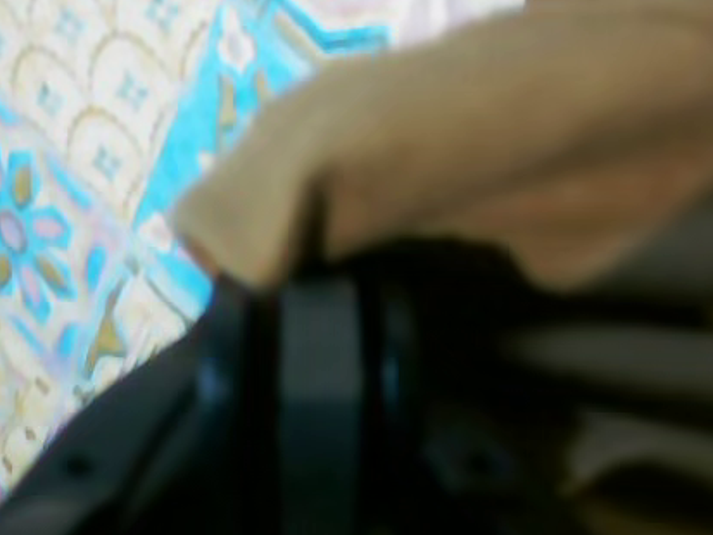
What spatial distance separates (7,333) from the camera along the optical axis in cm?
37.1

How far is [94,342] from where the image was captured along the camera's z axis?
0.34 meters

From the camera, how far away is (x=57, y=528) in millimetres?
74

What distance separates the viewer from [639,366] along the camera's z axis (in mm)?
131

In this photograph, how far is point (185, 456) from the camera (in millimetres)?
87
